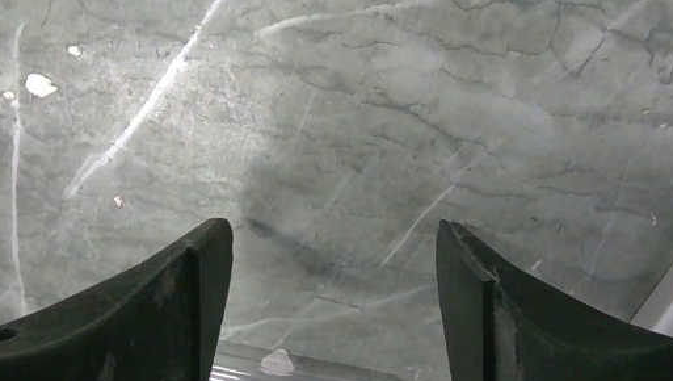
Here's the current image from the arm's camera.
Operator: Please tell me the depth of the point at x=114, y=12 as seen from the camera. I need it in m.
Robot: 0.14 meters or so.
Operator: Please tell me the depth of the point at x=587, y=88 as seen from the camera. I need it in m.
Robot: 0.13 meters or so.
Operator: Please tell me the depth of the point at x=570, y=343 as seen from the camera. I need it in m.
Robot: 0.07 meters or so.
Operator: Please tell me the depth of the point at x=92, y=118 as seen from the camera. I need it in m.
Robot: 0.16 meters or so.
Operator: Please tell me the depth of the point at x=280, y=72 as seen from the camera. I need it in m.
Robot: 0.14 meters or so.
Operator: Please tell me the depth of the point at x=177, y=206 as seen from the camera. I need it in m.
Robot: 0.16 meters or so.
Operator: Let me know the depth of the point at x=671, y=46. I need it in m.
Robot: Roughly 0.13 meters from the viewpoint.
